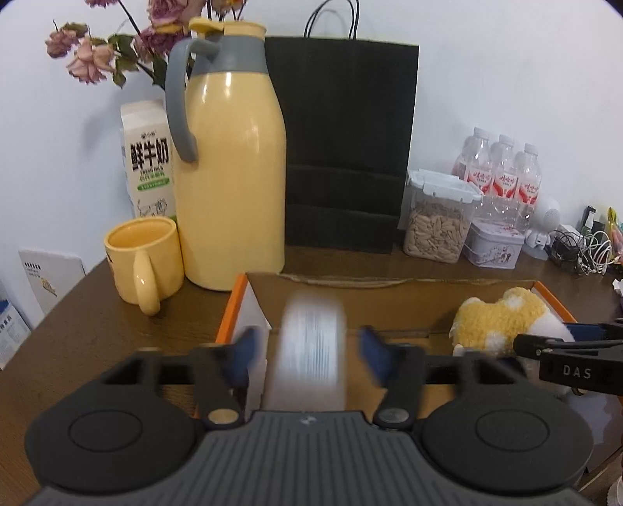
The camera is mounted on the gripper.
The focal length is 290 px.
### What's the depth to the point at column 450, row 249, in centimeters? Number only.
42.5

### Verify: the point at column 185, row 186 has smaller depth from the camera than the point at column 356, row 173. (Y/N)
Y

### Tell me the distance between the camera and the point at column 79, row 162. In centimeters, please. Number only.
52.2

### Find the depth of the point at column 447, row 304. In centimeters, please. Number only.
27.3

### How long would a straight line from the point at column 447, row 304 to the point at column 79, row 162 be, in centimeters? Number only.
80.7

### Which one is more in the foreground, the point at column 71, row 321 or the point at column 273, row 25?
point at column 71, row 321

